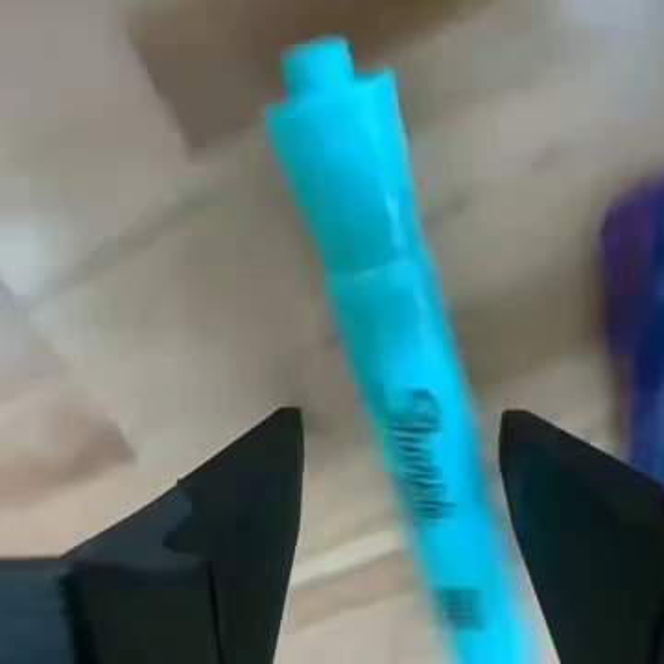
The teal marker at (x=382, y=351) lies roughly 0.027 meters from the fingertips.
